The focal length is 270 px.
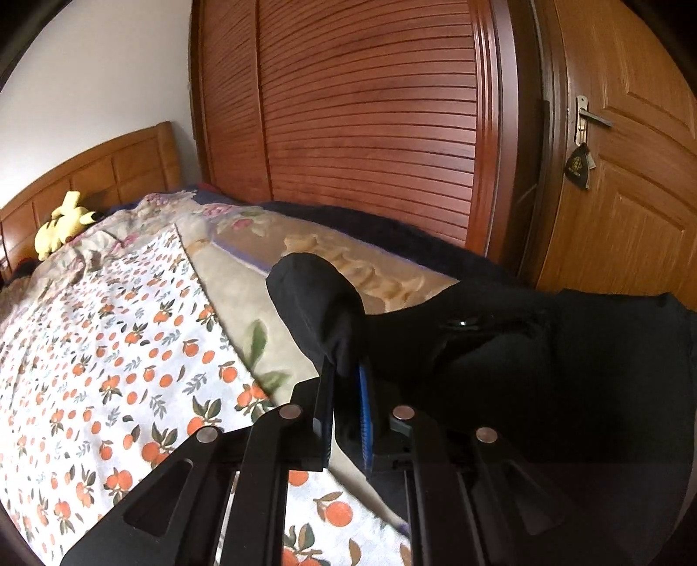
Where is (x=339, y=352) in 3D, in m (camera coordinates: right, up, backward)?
(-0.003, -0.024, -0.108)

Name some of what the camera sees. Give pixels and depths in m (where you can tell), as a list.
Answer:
- bed [109, 348]
- yellow plush toy [65, 226]
- black garment [523, 370]: 0.147 m
- wooden headboard [109, 170]

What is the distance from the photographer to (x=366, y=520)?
141 mm

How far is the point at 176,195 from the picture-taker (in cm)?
118.5

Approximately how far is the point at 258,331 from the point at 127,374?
223 mm

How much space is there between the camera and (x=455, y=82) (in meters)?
0.299

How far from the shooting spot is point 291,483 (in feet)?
0.579

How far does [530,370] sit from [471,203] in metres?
0.326

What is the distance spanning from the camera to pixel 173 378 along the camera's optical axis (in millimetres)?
276

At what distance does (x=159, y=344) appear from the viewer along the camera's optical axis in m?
0.325

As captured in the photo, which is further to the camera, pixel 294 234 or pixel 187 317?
pixel 294 234

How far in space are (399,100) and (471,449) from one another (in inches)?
20.47

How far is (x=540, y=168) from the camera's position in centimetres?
60.4

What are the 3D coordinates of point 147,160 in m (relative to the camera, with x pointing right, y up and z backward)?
(-1.237, 0.829, -1.169)

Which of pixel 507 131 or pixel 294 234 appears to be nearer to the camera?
pixel 507 131

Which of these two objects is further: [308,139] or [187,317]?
[308,139]

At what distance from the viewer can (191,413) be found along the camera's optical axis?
0.781 ft

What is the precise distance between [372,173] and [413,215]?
0.124 metres
